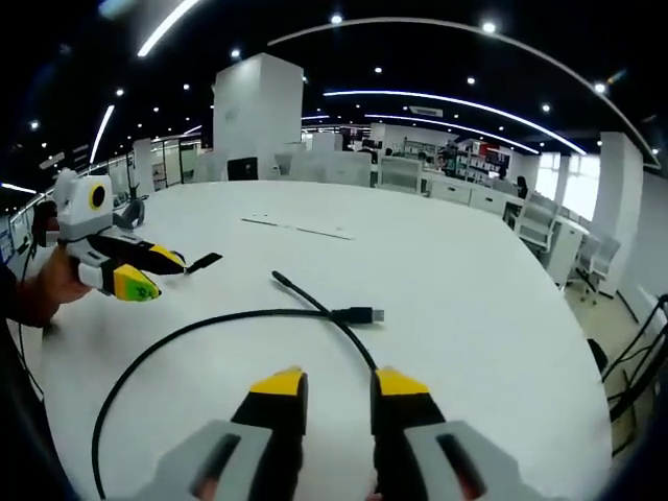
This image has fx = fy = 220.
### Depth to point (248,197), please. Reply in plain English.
Depth: 712 mm.

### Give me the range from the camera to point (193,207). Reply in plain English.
646 mm.

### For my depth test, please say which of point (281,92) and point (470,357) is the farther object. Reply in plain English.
That would be point (281,92).

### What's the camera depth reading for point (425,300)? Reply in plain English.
The depth is 248 mm.

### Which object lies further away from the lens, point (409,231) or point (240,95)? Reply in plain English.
Point (240,95) is deeper.

